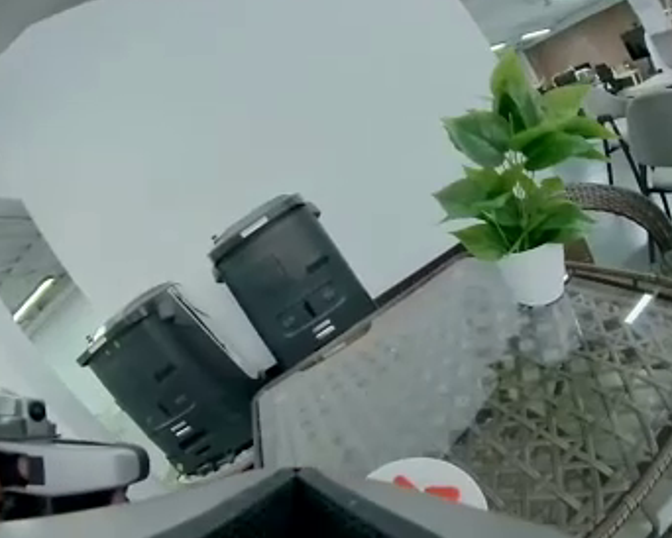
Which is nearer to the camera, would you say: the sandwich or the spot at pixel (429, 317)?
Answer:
not in view
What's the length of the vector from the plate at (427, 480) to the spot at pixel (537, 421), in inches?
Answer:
5.3
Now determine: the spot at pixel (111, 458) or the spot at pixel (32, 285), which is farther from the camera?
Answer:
spot at pixel (32, 285)
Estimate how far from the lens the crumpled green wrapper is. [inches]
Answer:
no crumpled green wrapper visible
